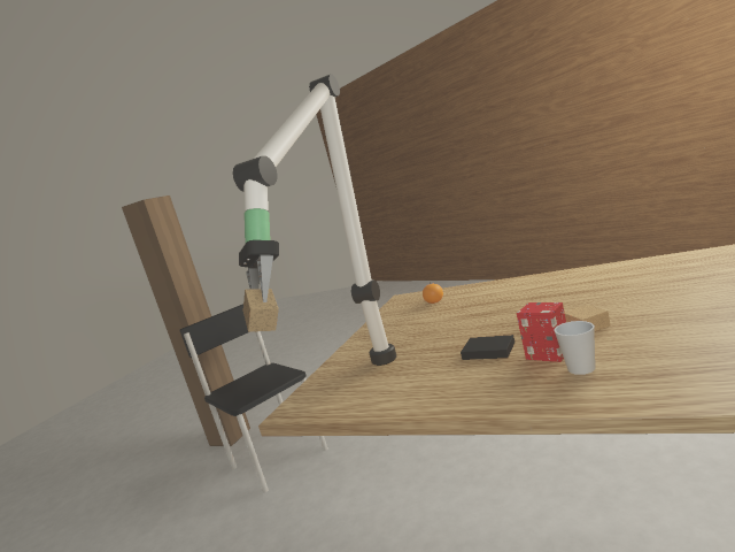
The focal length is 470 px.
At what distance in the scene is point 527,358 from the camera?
3.361ft

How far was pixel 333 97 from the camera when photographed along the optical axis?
46.22 inches

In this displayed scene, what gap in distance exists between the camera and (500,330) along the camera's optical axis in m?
1.230

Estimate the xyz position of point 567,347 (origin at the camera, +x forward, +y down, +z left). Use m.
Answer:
(0.898, 0.139, -0.387)

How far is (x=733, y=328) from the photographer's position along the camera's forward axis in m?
0.923

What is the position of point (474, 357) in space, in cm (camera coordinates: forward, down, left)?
(109.7, 19.1, -25.3)

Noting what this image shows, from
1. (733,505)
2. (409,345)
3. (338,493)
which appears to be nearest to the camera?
(409,345)

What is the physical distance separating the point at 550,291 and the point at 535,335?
0.482m

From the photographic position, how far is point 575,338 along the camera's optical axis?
881 mm

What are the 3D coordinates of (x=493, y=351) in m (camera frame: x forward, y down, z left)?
(1.071, 0.173, -0.290)

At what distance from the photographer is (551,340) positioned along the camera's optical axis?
97.3 centimetres

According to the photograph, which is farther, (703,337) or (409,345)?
(409,345)

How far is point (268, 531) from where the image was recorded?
6.667 feet

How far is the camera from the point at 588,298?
1.285m

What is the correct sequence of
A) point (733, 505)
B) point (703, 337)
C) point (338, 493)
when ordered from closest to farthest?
1. point (703, 337)
2. point (733, 505)
3. point (338, 493)

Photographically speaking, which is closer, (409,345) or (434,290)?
(409,345)

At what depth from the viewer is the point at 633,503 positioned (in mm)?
1663

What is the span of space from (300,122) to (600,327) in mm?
816

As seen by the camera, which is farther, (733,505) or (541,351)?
(733,505)

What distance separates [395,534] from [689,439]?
125.0 centimetres

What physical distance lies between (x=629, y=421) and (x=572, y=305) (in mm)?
566

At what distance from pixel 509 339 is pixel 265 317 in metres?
0.606

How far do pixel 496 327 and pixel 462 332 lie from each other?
94 mm
